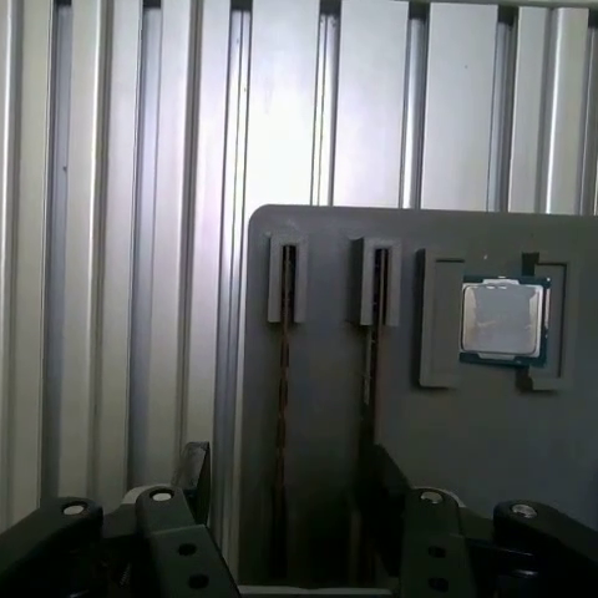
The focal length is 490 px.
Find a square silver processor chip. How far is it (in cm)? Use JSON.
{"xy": [505, 310], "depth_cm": 20.2}
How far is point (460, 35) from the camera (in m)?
0.21
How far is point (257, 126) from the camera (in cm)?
21.6
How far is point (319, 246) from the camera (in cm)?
21.1
